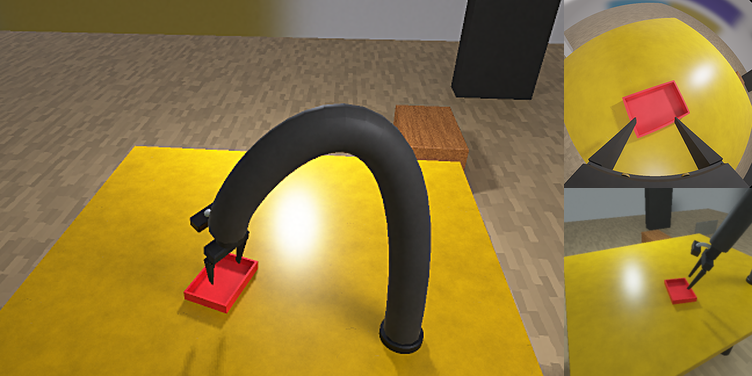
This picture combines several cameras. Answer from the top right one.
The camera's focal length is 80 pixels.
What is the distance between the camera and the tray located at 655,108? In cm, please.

23.4 cm from the camera.

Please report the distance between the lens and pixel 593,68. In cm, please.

23.3 cm.

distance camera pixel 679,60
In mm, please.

Depth: 320 mm.

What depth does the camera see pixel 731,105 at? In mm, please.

It's roughly 316 mm from the lens.

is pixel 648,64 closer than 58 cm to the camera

yes

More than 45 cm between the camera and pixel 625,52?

no

